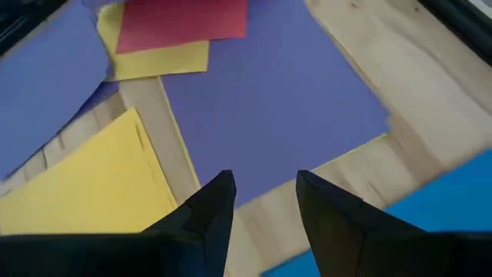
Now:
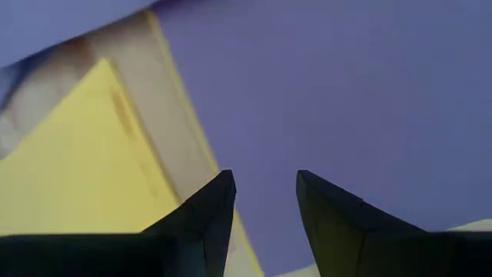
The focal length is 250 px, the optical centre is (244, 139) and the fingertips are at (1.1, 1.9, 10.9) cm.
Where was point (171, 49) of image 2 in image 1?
[170, 102]
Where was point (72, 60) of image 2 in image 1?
[111, 108]
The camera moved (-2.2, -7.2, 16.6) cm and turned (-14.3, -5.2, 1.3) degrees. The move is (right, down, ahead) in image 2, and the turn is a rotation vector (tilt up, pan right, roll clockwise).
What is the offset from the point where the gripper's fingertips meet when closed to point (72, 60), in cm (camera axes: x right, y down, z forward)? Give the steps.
Match in image 1: (111, 108)
Lens distortion: small
Corrected for the turn = (111, 108) rotated by (14.3, 5.2, -1.3) degrees = (130, 47)
Parallax in x = 130 - 72 = 58 px
Pixels from centre = 130 - 244 = -114 px
Depth = (focal length * move right - pixels from centre * move ahead) / parallax = (250 * (-2.2) - (-114) * 16.6) / 58 = (-550 - (-1892.4)) / 58 = 1342.4 / 58 = 23.1 cm
Right of the camera ~ -16.2 cm
Down from the camera ~ -7.4 cm
From the fingertips = (right, down, depth) - fingertips = (-16.2, -7.4, 23.1) - (1.1, 1.9, 10.9) = (-17.3, -9.3, 12.2) cm
Between the fingers? no
